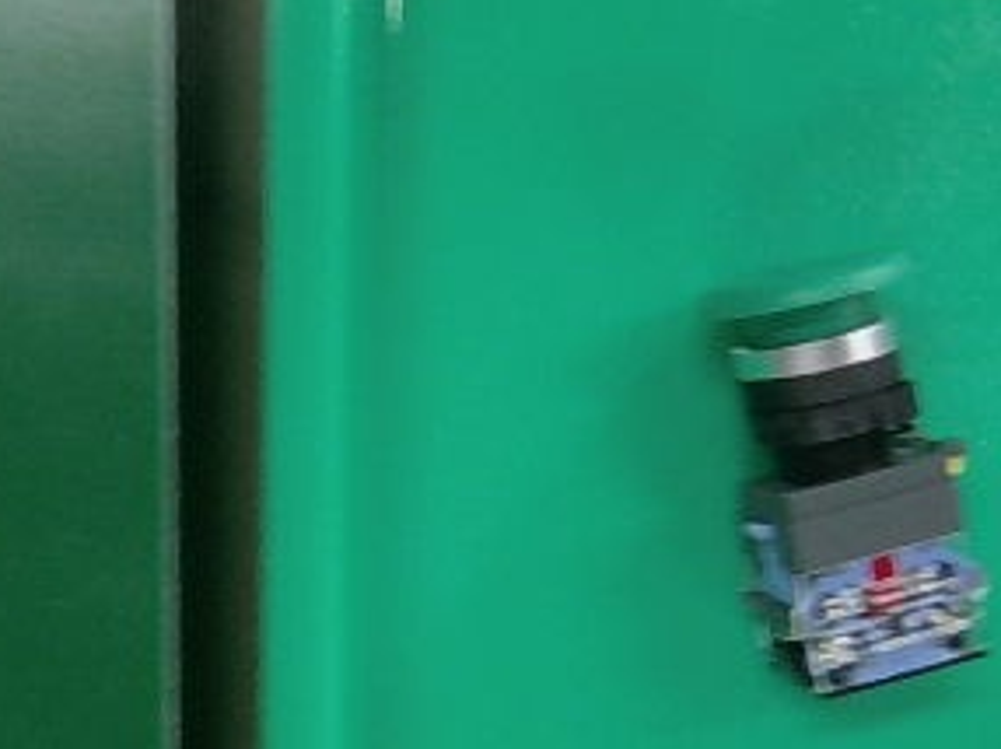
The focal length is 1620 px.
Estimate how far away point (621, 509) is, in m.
0.316
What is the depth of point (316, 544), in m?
0.286
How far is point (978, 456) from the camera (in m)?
0.320
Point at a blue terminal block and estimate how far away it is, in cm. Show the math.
Position in the image: (869, 589)
Opposite edges: (820, 303), (883, 680)
Size in pixels = √((883 - 820)² + (680 - 303)²) = 382 px
Actual size ≈ 7.0 cm
Depth = focal length × actual size / size in pixels = 1620 × 7.0 / 382 = 29.7 cm
